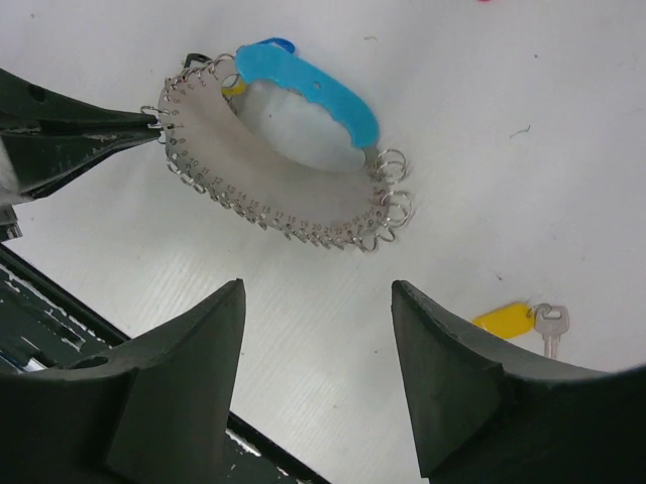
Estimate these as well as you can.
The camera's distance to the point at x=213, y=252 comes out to 31.2 cm.
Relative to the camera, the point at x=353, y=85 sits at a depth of 30.4 cm.
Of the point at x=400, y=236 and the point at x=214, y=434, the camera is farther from the point at x=400, y=236.
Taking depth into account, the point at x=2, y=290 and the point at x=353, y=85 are 33.4 cm apart.
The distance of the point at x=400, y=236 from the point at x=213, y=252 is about 14.7 cm.
